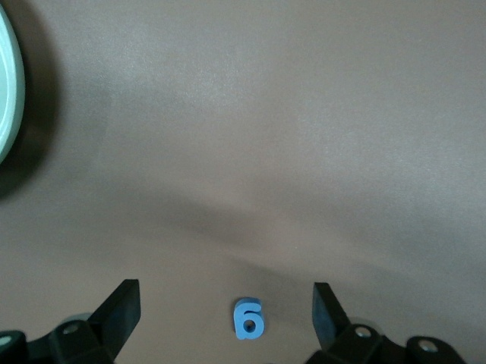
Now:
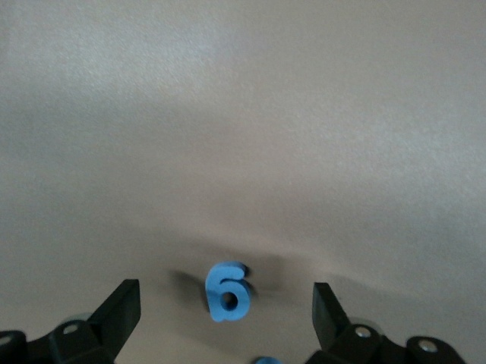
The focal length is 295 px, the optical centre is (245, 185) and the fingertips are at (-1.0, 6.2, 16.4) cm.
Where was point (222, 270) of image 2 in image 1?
[246, 305]
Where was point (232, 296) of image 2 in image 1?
[252, 322]
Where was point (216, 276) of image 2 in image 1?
[241, 309]
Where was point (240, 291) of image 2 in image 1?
[257, 318]
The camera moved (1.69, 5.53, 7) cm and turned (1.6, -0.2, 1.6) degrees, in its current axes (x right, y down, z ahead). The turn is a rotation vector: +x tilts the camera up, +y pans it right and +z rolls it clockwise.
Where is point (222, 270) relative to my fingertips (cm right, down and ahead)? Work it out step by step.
In image 1: (246, 305)
Lens distortion: small
With the camera's turn undone = (246, 305) rotated by (-1.6, 0.2, -1.6) degrees = (251, 315)
Parallax in y = 315 - 270 = 45 px
Pixels from centre = 315 - 185 = 130 px
Depth = (focal length * move down - pixels from centre * move ahead) / parallax = (295 * 5.53 - 130 * 7) / 45 = (1631.35 - 910) / 45 = 721.35 / 45 = 16.0 cm
Right of the camera = (x - centre x) * depth / focal length = (222 - 245) * 16.0 / 295 = -1.2 cm
Down from the camera = (y - centre y) * depth / focal length = (270 - 185) * 16.0 / 295 = 4.6 cm
Offset = (right, down, depth) - fingertips = (-1.2, 4.6, 16.0) - (-1.0, 6.2, 16.4) = (-0.2, -1.6, -0.4) cm
Between the fingers? maybe
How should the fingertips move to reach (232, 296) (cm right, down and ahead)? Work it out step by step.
In image 1: (252, 322)
Lens distortion: small
With the camera's turn undone = (252, 322) rotated by (-1.6, 0.2, -1.6) degrees = (257, 332)
Parallax in y = 332 - 296 = 36 px
Pixels from centre = 332 - 185 = 147 px
Depth = (focal length * move down - pixels from centre * move ahead) / parallax = (295 * 5.53 - 147 * 7) / 36 = (1631.35 - 1029) / 36 = 602.35 / 36 = 16.7 cm
Right of the camera = (x - centre x) * depth / focal length = (232 - 245) * 16.7 / 295 = -0.7 cm
Down from the camera = (y - centre y) * depth / focal length = (296 - 185) * 16.7 / 295 = 6.3 cm
Offset = (right, down, depth) - fingertips = (-0.7, 6.3, 16.7) - (-1.0, 6.2, 16.4) = (0.3, 0.1, 0.3) cm
Between the fingers? yes
